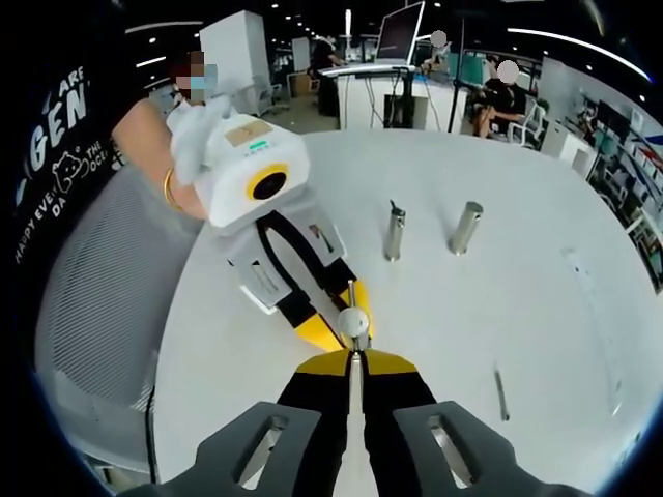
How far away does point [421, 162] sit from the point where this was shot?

38 cm

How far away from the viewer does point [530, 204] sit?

30 cm

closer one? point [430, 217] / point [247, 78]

Point [430, 217]

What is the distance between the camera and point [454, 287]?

21 cm

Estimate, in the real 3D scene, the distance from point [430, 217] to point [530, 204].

24 cm

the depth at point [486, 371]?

15 cm

